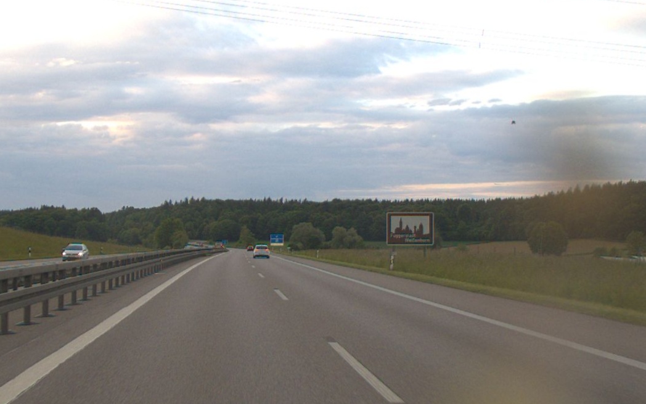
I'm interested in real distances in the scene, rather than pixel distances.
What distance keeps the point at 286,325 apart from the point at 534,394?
8673 millimetres

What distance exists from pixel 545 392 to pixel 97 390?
15.4ft

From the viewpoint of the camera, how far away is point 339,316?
21096 millimetres

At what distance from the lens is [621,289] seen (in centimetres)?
2835

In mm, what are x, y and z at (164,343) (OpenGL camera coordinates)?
(-2390, -2035, -14891)

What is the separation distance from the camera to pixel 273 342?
50.6 ft

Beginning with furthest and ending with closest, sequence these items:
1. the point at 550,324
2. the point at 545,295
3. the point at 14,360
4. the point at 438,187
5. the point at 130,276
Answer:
the point at 438,187
the point at 130,276
the point at 545,295
the point at 550,324
the point at 14,360

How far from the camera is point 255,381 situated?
36.2 feet

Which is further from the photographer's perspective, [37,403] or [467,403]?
[467,403]

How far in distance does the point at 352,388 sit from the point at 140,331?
7030 mm

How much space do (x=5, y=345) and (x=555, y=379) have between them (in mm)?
8059

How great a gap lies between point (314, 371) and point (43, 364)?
3359 millimetres

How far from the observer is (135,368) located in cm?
1197

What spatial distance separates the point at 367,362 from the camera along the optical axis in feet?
43.4

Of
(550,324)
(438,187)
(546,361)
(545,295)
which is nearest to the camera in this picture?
(546,361)

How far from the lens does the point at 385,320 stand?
805 inches

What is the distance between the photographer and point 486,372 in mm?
12336

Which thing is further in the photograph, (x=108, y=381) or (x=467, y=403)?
(x=108, y=381)

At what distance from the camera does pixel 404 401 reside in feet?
32.3

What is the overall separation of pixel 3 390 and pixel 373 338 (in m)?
7.66

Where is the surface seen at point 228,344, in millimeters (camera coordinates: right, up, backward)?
(-1443, -2077, -15136)

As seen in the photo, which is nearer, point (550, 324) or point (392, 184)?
point (550, 324)

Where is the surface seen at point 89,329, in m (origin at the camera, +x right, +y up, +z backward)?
(-4.09, -2.12, -17.13)
